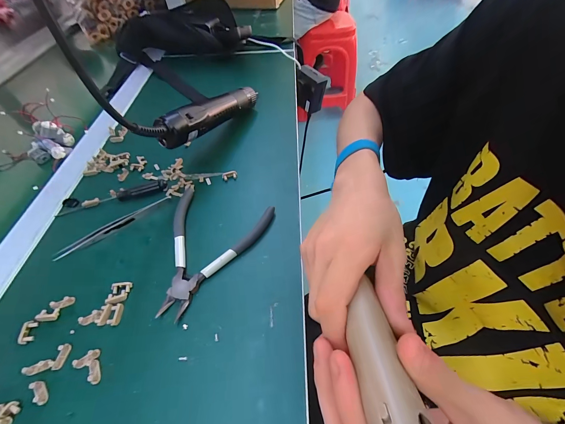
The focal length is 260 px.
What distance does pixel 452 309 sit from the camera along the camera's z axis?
285 mm

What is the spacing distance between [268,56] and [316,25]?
94.2 cm

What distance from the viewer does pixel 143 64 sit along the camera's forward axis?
55.2 centimetres

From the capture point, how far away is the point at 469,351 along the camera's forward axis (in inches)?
10.32

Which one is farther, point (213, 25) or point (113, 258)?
point (213, 25)

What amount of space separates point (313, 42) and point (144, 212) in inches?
52.96

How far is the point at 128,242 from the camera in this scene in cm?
29.4

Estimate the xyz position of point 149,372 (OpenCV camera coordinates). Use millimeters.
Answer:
(-111, 134, 218)

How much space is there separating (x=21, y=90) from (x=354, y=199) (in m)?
1.145

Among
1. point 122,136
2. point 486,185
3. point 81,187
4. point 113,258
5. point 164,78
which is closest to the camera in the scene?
point 486,185

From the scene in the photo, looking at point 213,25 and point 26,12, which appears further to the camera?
point 26,12

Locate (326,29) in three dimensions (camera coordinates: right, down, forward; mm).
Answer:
(224, -928, 1329)

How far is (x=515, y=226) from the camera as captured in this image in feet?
0.714

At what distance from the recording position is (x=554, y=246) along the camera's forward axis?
20.1 centimetres

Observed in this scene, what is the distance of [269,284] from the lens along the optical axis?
0.260 metres

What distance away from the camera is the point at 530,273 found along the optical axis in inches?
8.57

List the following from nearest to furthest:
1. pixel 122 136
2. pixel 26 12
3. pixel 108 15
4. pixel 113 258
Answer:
1. pixel 113 258
2. pixel 122 136
3. pixel 108 15
4. pixel 26 12

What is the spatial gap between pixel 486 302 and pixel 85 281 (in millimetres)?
396

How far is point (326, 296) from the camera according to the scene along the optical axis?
15.7 centimetres

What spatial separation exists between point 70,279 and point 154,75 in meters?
0.419

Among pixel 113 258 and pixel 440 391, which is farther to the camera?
pixel 113 258

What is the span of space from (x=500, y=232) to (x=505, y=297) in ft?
0.202

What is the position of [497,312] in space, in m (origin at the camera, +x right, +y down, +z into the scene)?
(0.200, 0.094, 0.243)
